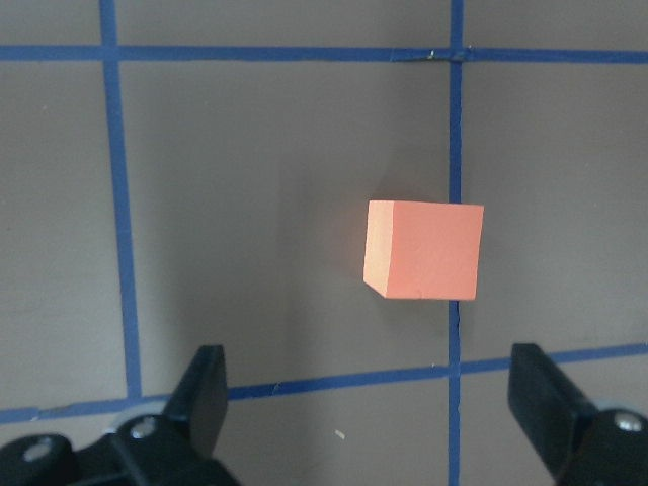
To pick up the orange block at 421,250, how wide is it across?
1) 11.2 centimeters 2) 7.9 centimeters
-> 2)
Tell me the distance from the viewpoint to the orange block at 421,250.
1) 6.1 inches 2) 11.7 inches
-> 2)
